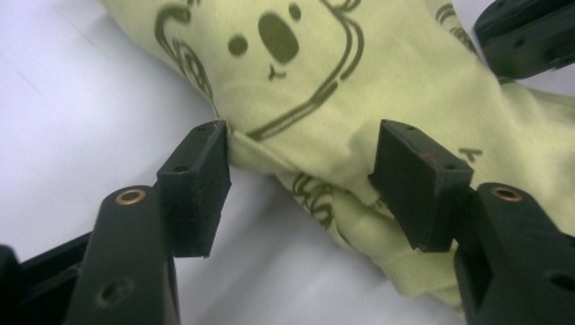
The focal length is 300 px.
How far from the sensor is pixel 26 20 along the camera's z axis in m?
0.132

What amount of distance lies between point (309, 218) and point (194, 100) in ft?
0.245

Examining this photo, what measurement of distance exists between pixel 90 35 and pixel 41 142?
0.054 m

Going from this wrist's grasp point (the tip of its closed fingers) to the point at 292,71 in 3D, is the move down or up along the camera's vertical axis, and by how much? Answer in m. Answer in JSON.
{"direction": "up", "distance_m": 0.025}

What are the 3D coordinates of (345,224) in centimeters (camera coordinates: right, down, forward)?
(2.0, 2.1, 10.1)

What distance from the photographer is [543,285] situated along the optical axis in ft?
0.154

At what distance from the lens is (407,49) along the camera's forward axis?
0.332ft

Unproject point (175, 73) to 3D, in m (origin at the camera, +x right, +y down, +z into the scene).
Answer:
(-0.052, -0.042, 0.137)

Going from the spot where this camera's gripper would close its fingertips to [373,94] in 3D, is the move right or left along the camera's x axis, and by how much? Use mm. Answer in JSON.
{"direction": "right", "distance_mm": 24}

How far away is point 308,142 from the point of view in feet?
0.309

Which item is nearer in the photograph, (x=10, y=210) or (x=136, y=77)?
(x=10, y=210)

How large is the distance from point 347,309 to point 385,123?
0.261 ft

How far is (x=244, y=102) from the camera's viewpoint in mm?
95

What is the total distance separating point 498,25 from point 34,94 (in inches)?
7.71

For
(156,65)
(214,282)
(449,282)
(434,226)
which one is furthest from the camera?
(156,65)

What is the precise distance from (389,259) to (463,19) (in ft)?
0.520

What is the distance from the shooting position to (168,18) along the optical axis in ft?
0.333

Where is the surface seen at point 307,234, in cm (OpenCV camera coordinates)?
(0.8, 3.1, 12.8)

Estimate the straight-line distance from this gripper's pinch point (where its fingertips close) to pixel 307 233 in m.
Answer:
0.041

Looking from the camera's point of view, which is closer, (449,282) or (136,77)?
(449,282)

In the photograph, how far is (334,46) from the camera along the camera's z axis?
0.315 feet

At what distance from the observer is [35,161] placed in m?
0.117

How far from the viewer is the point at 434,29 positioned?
4.03 inches

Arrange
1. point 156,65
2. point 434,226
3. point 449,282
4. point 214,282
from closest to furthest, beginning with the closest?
1. point 434,226
2. point 449,282
3. point 214,282
4. point 156,65

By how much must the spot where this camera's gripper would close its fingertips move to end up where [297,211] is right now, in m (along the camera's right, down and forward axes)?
(0.000, 0.026, 0.022)

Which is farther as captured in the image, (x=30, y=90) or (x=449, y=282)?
(x=30, y=90)

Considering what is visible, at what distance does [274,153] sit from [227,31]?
4.1 centimetres
